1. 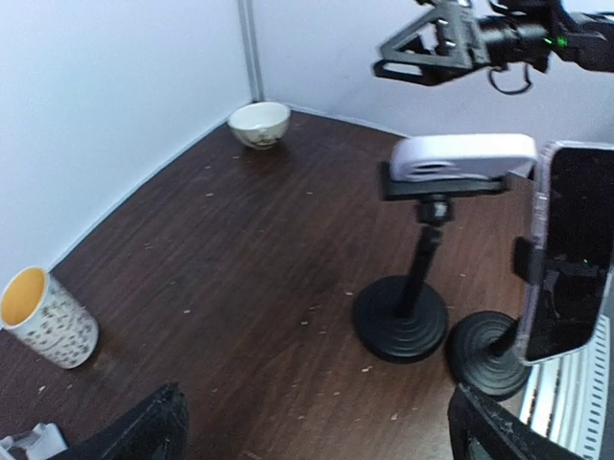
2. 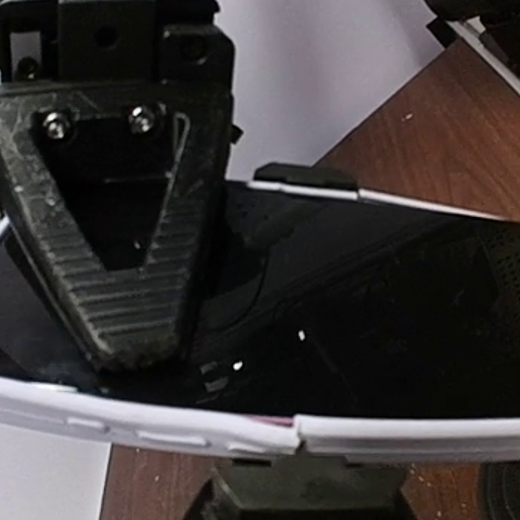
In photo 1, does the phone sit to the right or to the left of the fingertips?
Right.
